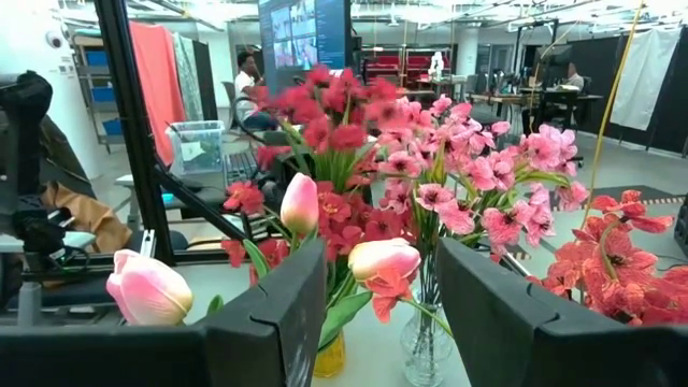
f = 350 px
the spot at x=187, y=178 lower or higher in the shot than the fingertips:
higher
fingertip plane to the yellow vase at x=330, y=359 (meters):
0.28
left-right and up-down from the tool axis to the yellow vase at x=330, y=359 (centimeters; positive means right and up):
[-4, -33]
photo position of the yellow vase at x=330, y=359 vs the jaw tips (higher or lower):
lower
